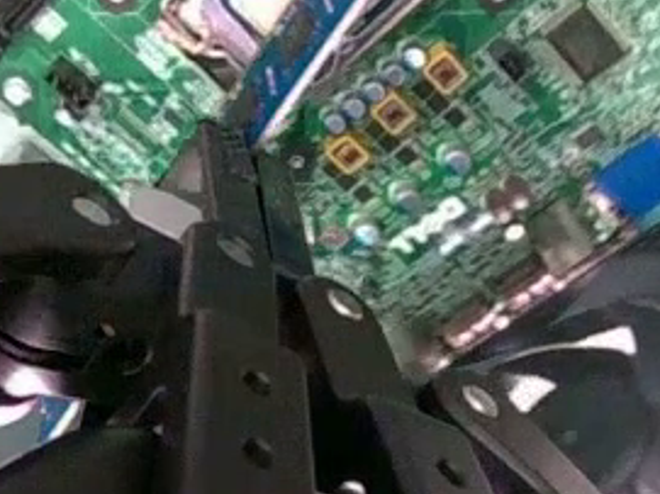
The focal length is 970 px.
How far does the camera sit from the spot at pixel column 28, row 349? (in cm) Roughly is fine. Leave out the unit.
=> 11
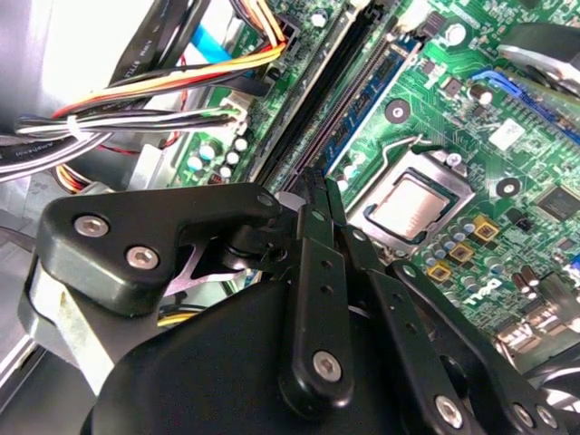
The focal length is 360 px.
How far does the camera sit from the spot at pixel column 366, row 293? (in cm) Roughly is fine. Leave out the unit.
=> 10
